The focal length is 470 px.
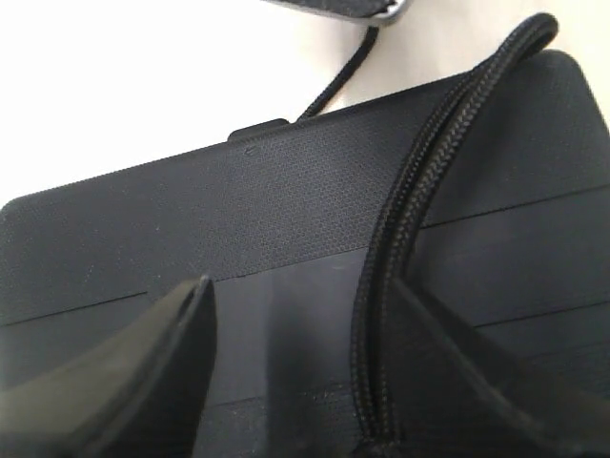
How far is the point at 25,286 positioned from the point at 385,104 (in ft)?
0.564

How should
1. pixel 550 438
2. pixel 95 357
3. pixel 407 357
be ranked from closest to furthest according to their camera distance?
pixel 550 438, pixel 95 357, pixel 407 357

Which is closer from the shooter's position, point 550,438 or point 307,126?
point 550,438

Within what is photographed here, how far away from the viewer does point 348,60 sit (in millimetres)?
272

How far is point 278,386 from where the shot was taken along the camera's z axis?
166mm

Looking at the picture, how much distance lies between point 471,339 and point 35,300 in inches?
7.37

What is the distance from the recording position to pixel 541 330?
0.151 metres

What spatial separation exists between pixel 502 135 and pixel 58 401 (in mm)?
160

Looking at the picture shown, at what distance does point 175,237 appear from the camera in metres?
0.193

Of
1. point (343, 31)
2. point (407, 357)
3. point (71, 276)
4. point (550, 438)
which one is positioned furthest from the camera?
point (343, 31)

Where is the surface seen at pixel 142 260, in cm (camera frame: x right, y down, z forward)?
(-6.6, 2.1, 19.4)

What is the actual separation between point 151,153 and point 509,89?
8.19 inches

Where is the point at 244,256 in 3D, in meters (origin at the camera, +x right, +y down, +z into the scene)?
(-0.023, 0.019, 0.183)

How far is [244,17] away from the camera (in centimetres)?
30.2

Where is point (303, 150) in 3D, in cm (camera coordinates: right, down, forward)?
(0.0, -2.3, 18.8)

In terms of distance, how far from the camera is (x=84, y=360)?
7.6 centimetres

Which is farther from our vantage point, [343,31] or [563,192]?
[343,31]

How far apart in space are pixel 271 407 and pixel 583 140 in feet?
0.466

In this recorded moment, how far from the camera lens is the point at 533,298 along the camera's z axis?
0.154 metres

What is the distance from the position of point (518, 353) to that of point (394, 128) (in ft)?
0.292

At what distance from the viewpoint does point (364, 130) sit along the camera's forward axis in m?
0.183

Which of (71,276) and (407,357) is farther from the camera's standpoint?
(71,276)

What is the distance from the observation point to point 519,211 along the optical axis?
0.534ft
